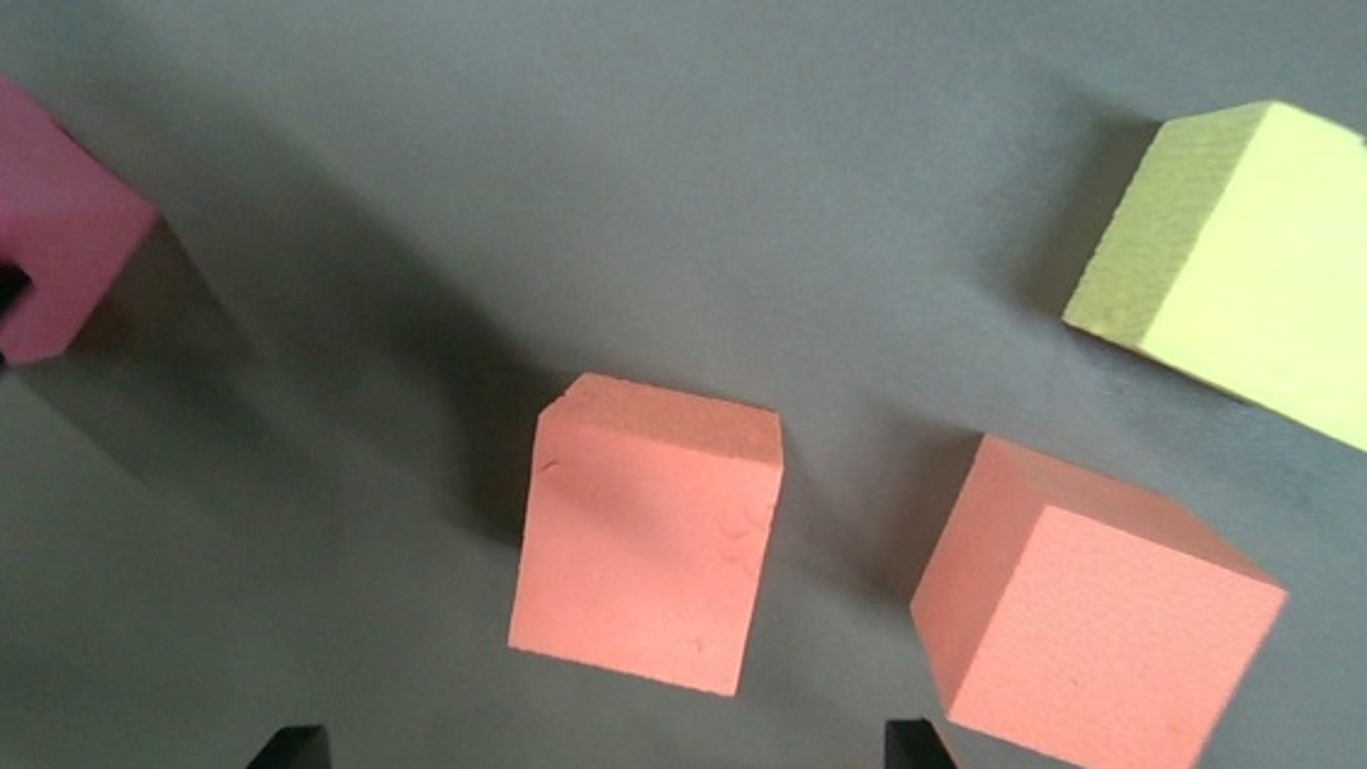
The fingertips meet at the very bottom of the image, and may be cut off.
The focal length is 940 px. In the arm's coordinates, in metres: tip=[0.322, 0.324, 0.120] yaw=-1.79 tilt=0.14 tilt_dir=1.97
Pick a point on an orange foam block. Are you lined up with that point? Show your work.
Orange foam block: pixel (653, 480)
Where the gripper would land: (654, 590)
Offset right in the picture ≈ 0.000 m
Offset up in the picture ≈ 0.028 m
Picture right, in the arm's axes = (cos(yaw), sin(yaw)) = (cos(-1.79), sin(-1.79)) = (-0.217, -0.976)
Picture up, in the arm's axes = (-sin(yaw), cos(yaw)) = (0.976, -0.217)
Move = offset right · picture right + offset up · picture up = 0.000 · (-0.217, -0.976) + 0.028 · (0.976, -0.217) = (0.027, -0.006) m
New position = tip + move = (0.322, 0.324) + (0.027, -0.006) = (0.349, 0.318) m
Length of the move = √(0.027² + (-0.006)²) = 0.028 m
Lined up (within 0.02 m)? 0.028 ≥ 0.02, so no
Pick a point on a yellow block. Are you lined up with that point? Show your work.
Yellow block: pixel (1268, 261)
Where the gripper would land: (654, 590)
Offset right in the picture ≈ 0.133 m
Offset up in the picture ≈ 0.078 m
Picture right, in the arm's axes = (cos(yaw), sin(yaw)) = (cos(-1.79), sin(-1.79)) = (-0.217, -0.976)
Picture up, in the arm's axes = (-sin(yaw), cos(yaw)) = (0.976, -0.217)
Move = offset right · picture right + offset up · picture up = 0.133 · (-0.217, -0.976) + 0.078 · (0.976, -0.217) = (0.047, -0.147) m
New position = tip + move = (0.322, 0.324) + (0.047, -0.147) = (0.369, 0.177) m
Length of the move = √(0.047² + (-0.147)²) = 0.154 m
Lined up (within 0.02 m)? 0.154 ≥ 0.02, so no
